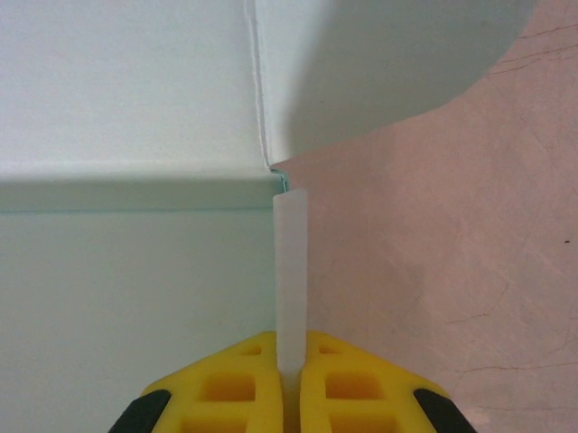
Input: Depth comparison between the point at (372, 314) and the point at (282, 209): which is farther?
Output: the point at (372, 314)
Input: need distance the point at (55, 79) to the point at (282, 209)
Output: around 9.7 cm
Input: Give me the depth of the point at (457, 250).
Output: around 10.9 cm
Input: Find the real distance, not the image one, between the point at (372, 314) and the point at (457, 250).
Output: around 3.3 cm
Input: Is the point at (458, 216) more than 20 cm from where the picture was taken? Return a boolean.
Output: false
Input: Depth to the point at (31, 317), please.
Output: around 11.9 cm
